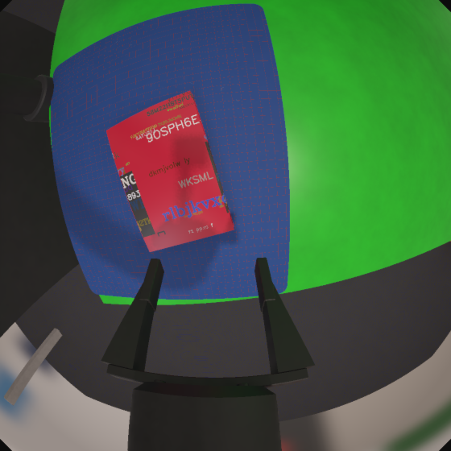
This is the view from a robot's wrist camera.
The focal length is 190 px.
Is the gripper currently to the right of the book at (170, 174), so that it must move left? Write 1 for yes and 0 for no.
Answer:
1
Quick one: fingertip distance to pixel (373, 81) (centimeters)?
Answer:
It's 33.5 centimeters.
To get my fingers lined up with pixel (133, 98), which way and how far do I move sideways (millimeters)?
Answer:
Approximately 104 millimeters left.
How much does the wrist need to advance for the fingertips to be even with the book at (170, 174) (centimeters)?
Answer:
11.9 centimeters or so.
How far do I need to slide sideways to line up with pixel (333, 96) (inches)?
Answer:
Should be 6.2 inches right.
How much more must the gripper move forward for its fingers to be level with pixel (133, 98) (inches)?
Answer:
6.6 inches from the fingertips.
